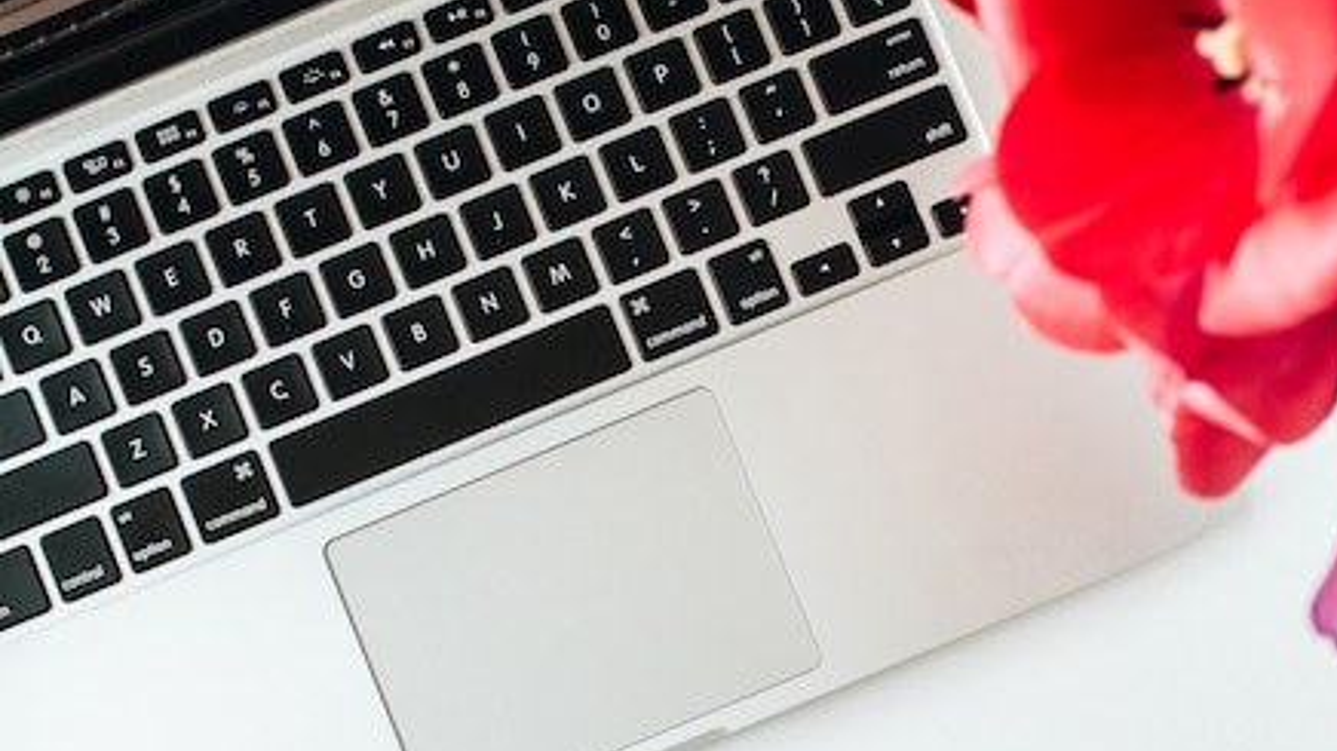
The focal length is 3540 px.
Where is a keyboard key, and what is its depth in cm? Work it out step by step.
Position in the image: (452, 406)
Edge pixels: (280, 476), (617, 335)
Apparent size = √((617 − 280)² + (476 − 335)²) = 365 px
True size ≈ 9.0 cm
Depth = focal length × true size ÷ apparent size = 3540 × 9.0 ÷ 365 = 87.3 cm
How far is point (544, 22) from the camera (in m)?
0.871
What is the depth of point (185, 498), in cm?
88.1
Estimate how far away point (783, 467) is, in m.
0.866
